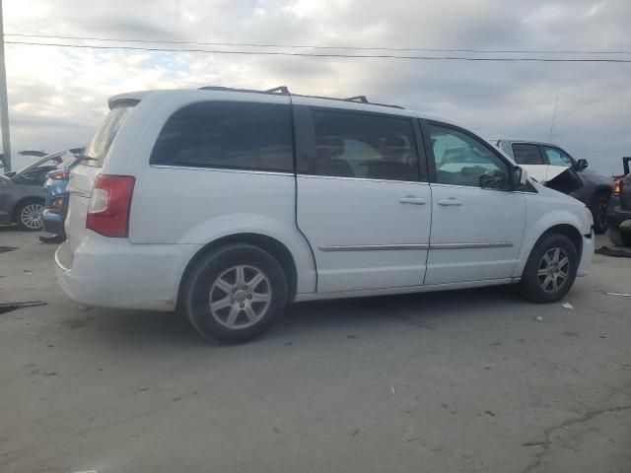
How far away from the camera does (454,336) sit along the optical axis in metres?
4.46

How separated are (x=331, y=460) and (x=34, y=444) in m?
1.44

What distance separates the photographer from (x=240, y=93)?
4.09 metres

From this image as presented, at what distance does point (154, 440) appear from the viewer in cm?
274

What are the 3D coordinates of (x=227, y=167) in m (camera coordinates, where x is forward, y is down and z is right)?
(3.87, -0.49, -0.62)

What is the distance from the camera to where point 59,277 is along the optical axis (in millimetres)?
4031

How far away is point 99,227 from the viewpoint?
11.8 ft

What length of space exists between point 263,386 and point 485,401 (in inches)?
52.3

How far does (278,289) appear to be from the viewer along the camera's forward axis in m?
4.07

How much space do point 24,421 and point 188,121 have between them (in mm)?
2094

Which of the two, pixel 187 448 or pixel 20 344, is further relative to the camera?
pixel 20 344

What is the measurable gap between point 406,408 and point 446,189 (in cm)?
219

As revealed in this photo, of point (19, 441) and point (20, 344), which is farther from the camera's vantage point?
point (20, 344)

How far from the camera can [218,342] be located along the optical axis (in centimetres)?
400

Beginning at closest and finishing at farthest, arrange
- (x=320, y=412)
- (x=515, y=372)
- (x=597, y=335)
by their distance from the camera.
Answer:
(x=320, y=412), (x=515, y=372), (x=597, y=335)

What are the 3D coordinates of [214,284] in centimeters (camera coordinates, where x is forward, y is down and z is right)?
(386, 33, -71)

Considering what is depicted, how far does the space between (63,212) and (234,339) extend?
409 centimetres

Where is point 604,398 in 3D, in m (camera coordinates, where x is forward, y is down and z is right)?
(3.37, 0.99, 1.76)

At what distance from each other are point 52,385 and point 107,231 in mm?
998

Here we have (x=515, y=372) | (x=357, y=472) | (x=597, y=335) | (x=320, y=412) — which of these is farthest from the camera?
(x=597, y=335)

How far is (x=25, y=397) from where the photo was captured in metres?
3.19

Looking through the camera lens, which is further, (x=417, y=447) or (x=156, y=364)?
(x=156, y=364)

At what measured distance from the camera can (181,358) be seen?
3818 mm
